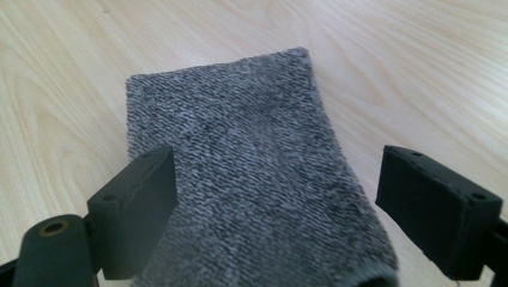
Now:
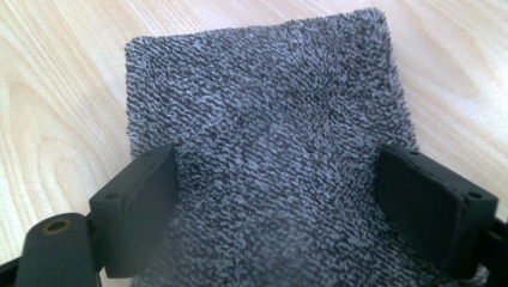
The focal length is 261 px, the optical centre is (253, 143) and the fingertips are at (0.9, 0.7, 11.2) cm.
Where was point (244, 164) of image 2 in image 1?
[212, 156]
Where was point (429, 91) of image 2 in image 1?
[349, 101]
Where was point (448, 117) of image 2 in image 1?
[362, 119]
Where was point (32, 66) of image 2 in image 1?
[54, 100]
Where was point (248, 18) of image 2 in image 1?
[215, 55]
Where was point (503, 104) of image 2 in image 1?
[401, 108]
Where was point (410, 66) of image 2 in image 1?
[335, 84]
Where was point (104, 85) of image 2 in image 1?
[109, 111]
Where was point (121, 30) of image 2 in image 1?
[121, 69]
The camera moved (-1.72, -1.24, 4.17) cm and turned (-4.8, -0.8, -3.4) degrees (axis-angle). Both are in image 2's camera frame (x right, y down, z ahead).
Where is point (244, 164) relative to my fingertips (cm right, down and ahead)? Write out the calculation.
Same point in image 1: (212, 156)
Lens distortion: small
Without the rotation = (212, 156) rotated by (4.8, 0.8, 3.4) degrees = (216, 132)
Parallax in y = 132 − 164 = -32 px
Pixels from centre = 132 − 143 = -11 px
Depth = (focal length × move down − pixels from centre × move ahead) / parallax = (261 × (-1.24) − (-11) × 4.17) / (-32) = (-323.64 − (-45.87)) / (-32) = -277.77 / (-32) = 8.7 cm
Right of the camera = (x − centre x) × depth / focal length = (244 − 253) × 8.7 / 261 = -0.3 cm
Down from the camera = (y − centre y) × depth / focal length = (164 − 143) × 8.7 / 261 = 0.7 cm
From the fingertips = (right, down, depth) − fingertips = (-0.3, 0.7, 8.7) − (0.9, 0.7, 11.2) = (-1.2, 0.0, -2.5) cm
Would closing now pinch that exact spot? yes
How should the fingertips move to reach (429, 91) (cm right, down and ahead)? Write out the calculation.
Same point in image 1: (349, 101)
Lens distortion: small
Without the rotation = (349, 101) rotated by (4.8, 0.8, 3.4) degrees = (358, 84)
Parallax in x = 358 − 429 = -71 px
Pixels from centre = 358 − 253 = 105 px
Depth = (focal length × move right − pixels from centre × move ahead) / parallax = (261 × (-1.72) − 105 × 4.17) / (-71) = (-448.92 − 437.85) / (-71) = -886.77 / (-71) = 12.5 cm
Right of the camera = (x − centre x) × depth / focal length = (429 − 253) × 12.5 / 261 = 8.4 cm
Down from the camera = (y − centre y) × depth / focal length = (91 − 143) × 12.5 / 261 = -2.5 cm
From the fingertips = (right, down, depth) − fingertips = (8.4, -2.5, 12.5) − (0.9, 0.7, 11.2) = (7.5, -3.2, 1.3) cm
Would closing now pinch that exact spot? no
